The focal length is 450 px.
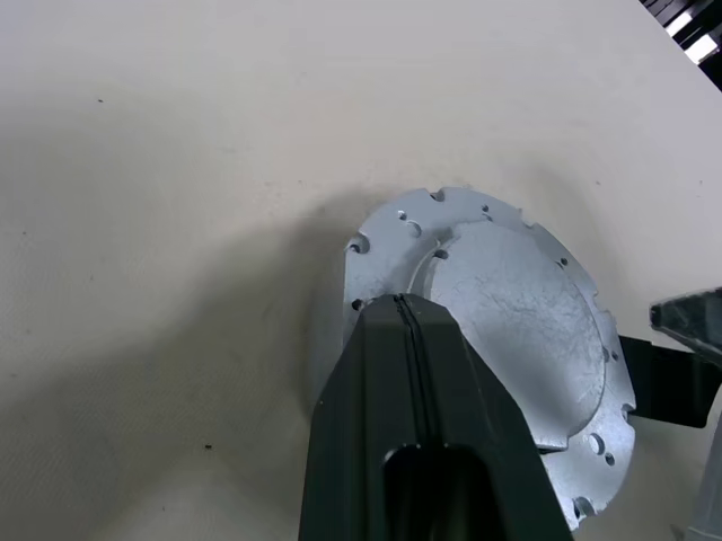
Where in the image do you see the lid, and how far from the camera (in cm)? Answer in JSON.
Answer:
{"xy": [508, 326], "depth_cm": 11.1}

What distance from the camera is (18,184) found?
0.354ft

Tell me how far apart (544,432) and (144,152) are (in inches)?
5.11

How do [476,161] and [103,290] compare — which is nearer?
[103,290]

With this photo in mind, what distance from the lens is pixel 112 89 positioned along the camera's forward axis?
12.9 cm

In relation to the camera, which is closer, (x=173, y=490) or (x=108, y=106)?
(x=173, y=490)

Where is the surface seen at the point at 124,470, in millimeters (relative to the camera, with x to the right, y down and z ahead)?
(-52, 44, 96)

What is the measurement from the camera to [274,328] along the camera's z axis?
12.5 cm

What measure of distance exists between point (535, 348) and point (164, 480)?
93mm

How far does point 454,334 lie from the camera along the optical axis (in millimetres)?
74

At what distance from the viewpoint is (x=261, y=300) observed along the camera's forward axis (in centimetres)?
12.6

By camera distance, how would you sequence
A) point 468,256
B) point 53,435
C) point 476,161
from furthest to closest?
point 476,161 → point 468,256 → point 53,435

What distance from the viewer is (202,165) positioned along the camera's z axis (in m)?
0.134

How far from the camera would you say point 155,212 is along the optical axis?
0.398ft

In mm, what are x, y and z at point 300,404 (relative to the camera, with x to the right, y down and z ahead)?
(-16, 36, 121)

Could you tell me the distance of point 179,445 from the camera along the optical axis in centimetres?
10.3

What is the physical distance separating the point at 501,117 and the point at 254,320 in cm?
16.7

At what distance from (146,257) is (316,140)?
0.241 ft
